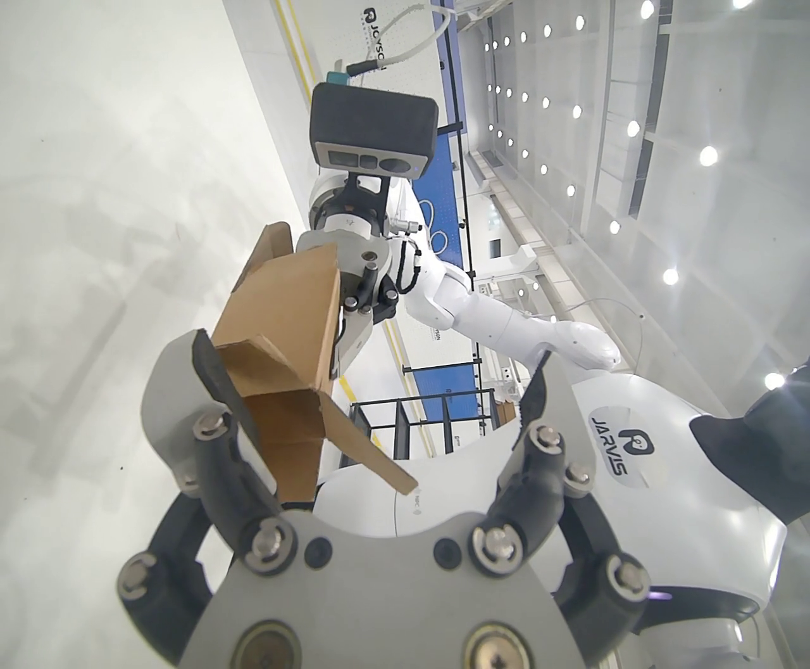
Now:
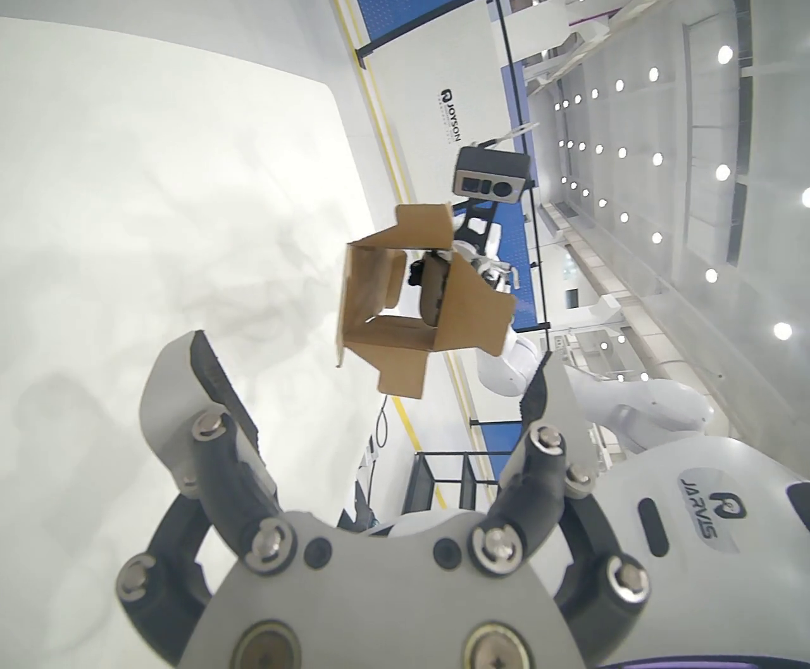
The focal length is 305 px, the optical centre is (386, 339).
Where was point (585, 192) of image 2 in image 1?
[509, 142]
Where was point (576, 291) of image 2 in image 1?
[498, 241]
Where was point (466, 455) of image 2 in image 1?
[399, 401]
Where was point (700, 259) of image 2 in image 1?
[606, 212]
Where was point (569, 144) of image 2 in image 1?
[497, 90]
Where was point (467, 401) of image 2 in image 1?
[400, 350]
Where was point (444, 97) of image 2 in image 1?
[367, 17]
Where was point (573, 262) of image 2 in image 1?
[496, 213]
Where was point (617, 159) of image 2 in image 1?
[541, 110]
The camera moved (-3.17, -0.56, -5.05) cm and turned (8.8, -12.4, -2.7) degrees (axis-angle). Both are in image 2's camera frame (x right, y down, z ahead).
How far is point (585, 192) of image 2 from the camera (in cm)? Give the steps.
Match in image 1: (509, 142)
Lens distortion: small
With the camera's turn undone = (509, 142) rotated by (-8.8, 12.4, 2.7) degrees = (588, 192)
Parallax in x = 588 - 585 = 3 px, too small to triangulate
Depth ≈ 591.1 cm
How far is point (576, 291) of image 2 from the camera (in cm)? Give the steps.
Match in image 1: (498, 241)
Lens distortion: small
With the camera's turn undone = (498, 241) rotated by (-8.8, 12.4, 2.7) degrees = (579, 290)
Parallax in x = 579 - 576 = 3 px, too small to triangulate
Depth ≈ 564.6 cm
